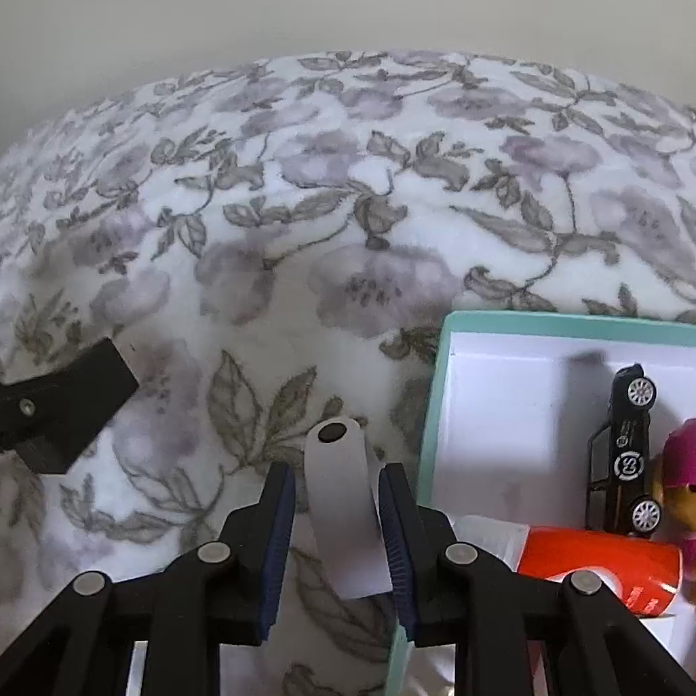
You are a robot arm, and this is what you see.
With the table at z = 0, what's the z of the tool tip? The tips are 3.5 cm up.
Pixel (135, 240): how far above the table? It's 0.0 cm up.
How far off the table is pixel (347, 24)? Its height is 2.7 cm.
